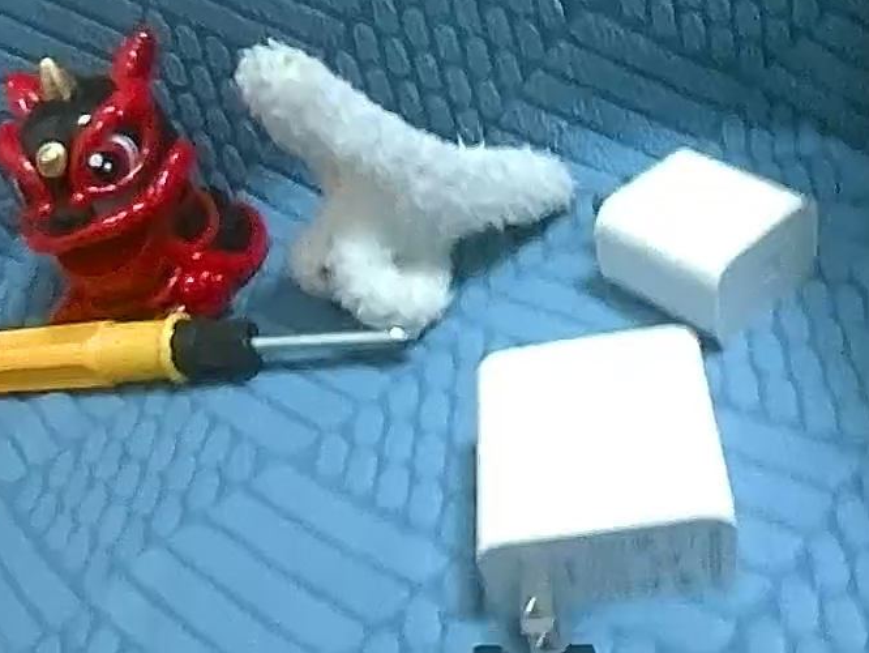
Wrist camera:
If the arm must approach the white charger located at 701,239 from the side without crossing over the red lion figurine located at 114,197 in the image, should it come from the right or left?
Right
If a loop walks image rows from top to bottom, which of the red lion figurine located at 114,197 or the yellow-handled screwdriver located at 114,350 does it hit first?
The red lion figurine
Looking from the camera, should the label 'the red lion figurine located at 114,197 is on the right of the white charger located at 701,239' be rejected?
Yes
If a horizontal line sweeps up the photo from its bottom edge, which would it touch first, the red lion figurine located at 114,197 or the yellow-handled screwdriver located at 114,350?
The yellow-handled screwdriver
